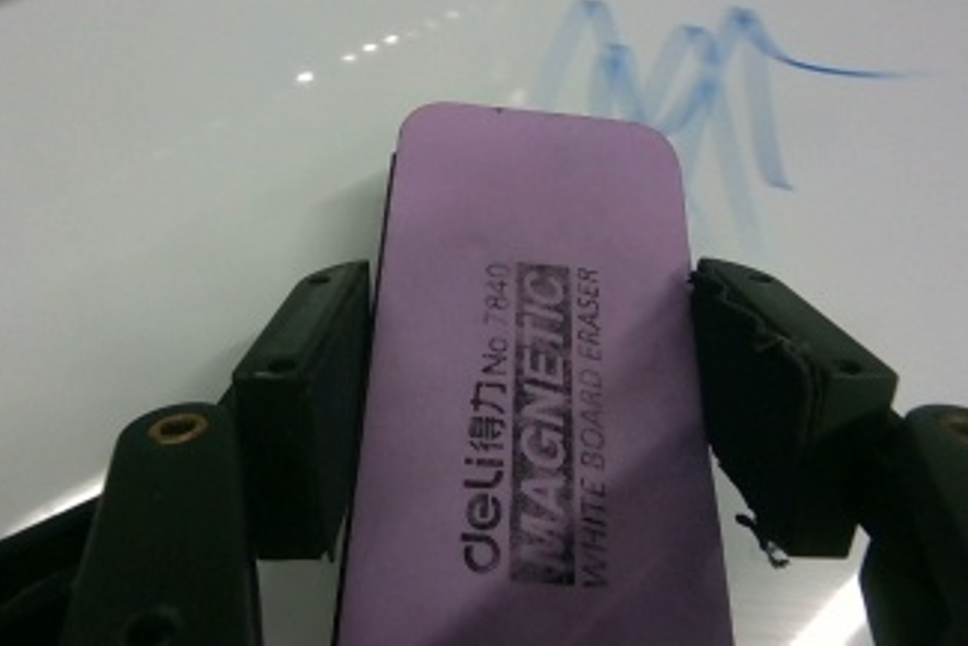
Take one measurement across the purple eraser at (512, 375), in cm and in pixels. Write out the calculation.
Actual span: about 4.2 cm
Opposite edges: (373, 375), (695, 375)
Span in the image = 695 - 373 = 322 px
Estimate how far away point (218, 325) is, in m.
0.124
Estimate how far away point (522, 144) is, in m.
0.100
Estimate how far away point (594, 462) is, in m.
0.080
